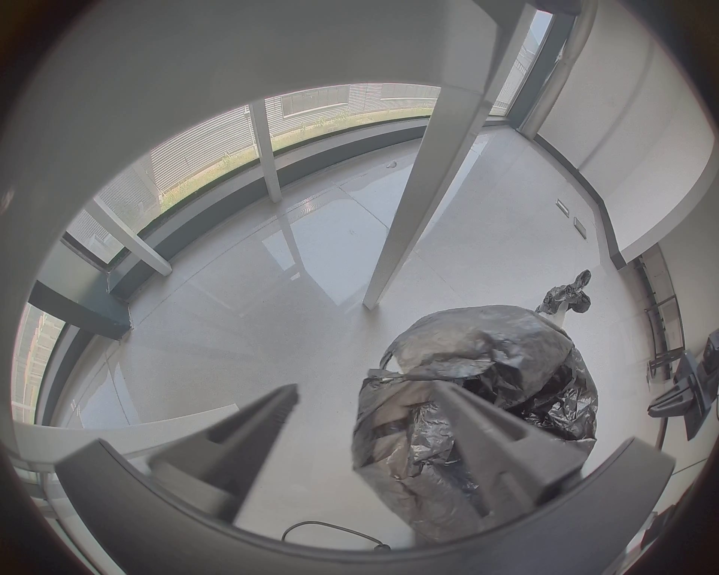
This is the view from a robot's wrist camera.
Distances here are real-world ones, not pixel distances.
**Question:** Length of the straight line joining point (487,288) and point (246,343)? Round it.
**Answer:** Around 56 centimeters, point to point.

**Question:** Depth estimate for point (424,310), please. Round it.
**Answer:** Roughly 40 centimeters from the viewpoint.

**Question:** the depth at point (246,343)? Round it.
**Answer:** Looks like 33 centimeters.

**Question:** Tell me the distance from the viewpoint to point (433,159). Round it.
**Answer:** Looks like 11 centimeters.

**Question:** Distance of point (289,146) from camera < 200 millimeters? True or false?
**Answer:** False

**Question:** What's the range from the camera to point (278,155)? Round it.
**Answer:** I'd say 44 centimeters.

